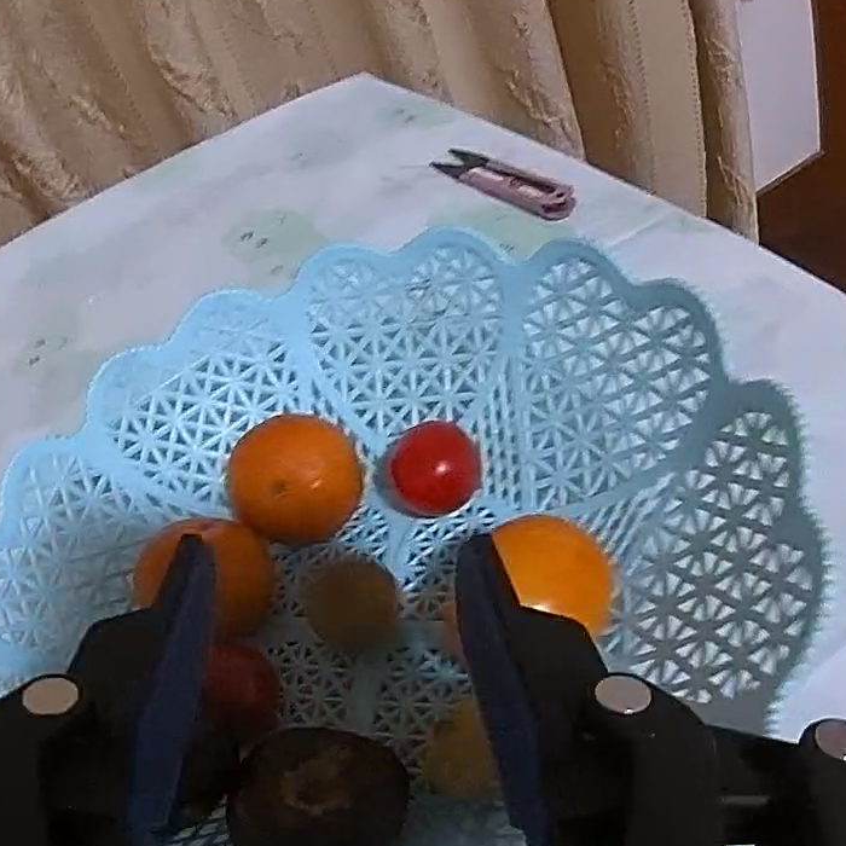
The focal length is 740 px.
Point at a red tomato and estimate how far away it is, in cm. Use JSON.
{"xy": [430, 467], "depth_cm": 20.1}
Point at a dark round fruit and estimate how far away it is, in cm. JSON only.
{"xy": [317, 806], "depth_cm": 13.5}
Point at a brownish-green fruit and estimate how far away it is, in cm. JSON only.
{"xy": [352, 600], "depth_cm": 17.9}
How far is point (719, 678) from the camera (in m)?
0.12
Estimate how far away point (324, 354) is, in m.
0.24
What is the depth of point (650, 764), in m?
0.06
